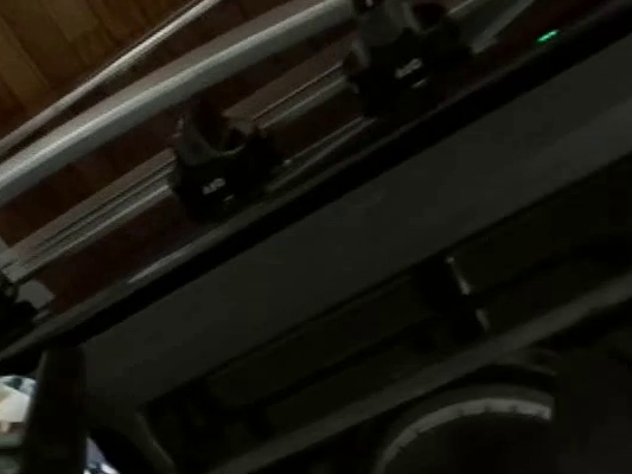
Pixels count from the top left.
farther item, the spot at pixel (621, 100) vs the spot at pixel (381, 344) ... The spot at pixel (381, 344)
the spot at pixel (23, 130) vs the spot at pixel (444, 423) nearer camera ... The spot at pixel (444, 423)
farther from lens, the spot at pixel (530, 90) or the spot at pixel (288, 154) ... The spot at pixel (288, 154)
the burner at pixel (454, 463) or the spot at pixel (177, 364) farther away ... The burner at pixel (454, 463)
